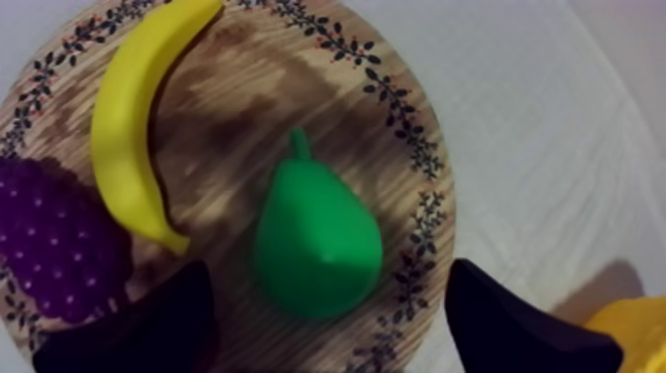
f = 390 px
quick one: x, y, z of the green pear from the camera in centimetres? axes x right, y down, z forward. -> (-1.1, 2.3, 16.2)
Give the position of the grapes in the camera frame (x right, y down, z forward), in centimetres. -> (-13.6, 2.6, 14.2)
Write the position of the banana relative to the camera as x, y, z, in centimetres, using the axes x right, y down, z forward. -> (-10.8, -3.5, 17.4)
